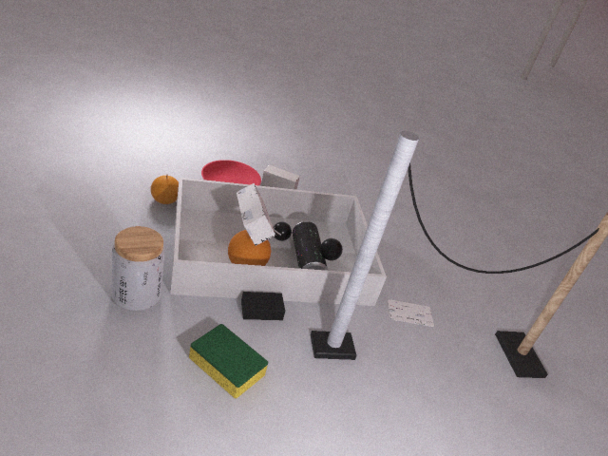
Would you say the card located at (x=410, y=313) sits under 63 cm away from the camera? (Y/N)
N
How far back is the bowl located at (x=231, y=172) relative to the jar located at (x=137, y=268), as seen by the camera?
44.8 cm
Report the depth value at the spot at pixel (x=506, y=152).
177.6 cm
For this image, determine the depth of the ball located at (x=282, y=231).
113.4 cm
